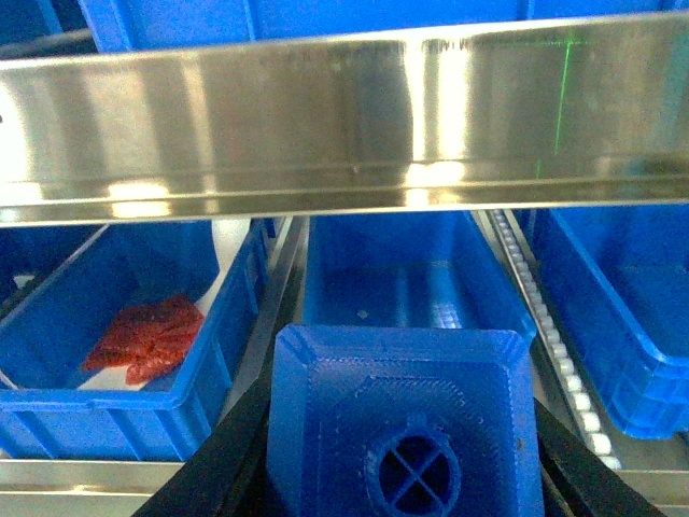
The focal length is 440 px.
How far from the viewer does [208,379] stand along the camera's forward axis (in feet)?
2.108

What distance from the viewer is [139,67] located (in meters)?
0.223

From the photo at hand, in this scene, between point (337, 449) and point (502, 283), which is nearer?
point (337, 449)

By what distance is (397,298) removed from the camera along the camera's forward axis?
36.12 inches

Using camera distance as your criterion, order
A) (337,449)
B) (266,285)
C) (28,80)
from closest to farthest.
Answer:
(337,449), (28,80), (266,285)

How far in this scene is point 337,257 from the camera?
982mm

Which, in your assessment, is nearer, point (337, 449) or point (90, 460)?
point (337, 449)

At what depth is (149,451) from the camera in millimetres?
622

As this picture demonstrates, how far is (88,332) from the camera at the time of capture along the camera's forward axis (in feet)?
2.797

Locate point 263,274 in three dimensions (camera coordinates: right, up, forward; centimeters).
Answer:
(-19.8, -1.2, 95.2)

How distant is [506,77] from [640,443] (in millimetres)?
655

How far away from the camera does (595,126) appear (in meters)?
0.233

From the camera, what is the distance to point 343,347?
0.068m

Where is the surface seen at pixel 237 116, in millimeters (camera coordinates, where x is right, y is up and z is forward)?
(-63, 83, 236)

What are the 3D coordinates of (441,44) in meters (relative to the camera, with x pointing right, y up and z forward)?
(0.043, 0.110, 0.211)

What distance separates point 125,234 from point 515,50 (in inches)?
37.06

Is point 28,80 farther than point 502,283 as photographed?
No

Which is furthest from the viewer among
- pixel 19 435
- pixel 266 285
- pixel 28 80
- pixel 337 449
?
pixel 266 285

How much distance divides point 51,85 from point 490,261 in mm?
639

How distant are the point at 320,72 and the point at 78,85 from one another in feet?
0.432

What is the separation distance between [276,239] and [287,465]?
1081 millimetres

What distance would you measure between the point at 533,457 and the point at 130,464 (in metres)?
0.707

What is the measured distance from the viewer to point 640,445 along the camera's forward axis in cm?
64.1
